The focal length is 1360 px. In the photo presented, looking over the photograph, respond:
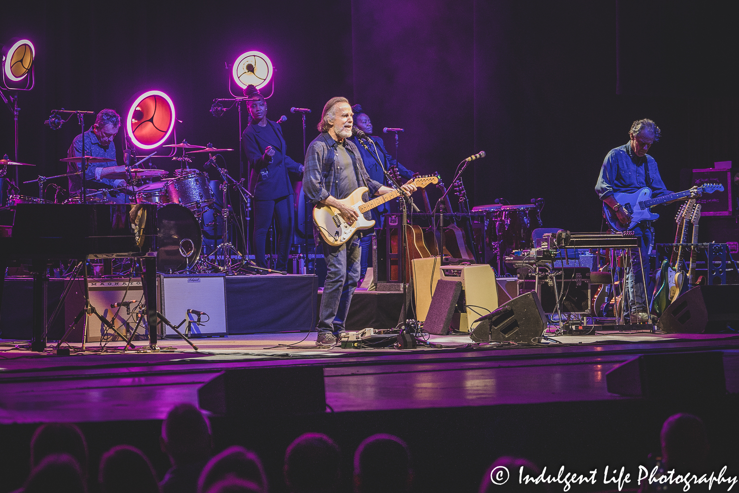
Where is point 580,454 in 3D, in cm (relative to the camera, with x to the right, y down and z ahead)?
(86, 85, 556)

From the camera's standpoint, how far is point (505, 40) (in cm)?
1927

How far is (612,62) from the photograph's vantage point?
64.7ft

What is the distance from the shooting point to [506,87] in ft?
63.6

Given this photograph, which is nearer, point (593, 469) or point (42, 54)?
point (593, 469)

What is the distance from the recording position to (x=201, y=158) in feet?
71.5

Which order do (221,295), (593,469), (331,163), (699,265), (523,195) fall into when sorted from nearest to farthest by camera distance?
(593,469), (331,163), (221,295), (699,265), (523,195)

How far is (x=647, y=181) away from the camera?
14492 millimetres

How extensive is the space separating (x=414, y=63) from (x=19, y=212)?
35.3ft

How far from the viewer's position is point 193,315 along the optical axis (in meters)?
13.4

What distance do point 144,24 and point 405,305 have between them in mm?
10648

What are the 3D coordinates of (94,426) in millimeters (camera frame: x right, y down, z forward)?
(-1007, 658, 4980)

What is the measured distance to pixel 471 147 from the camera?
1989 centimetres

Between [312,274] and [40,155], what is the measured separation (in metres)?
4.75

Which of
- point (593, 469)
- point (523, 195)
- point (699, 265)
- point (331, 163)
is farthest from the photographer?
point (523, 195)

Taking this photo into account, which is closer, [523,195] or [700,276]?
[700,276]

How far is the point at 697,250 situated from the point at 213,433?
1059 centimetres

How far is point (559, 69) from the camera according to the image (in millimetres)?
19562

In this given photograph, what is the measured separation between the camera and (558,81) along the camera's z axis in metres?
19.6

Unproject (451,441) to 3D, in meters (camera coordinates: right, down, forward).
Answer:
(0.32, 0.76, 5.34)

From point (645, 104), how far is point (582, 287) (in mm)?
6113

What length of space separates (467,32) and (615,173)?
230 inches

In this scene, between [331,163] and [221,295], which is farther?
[221,295]
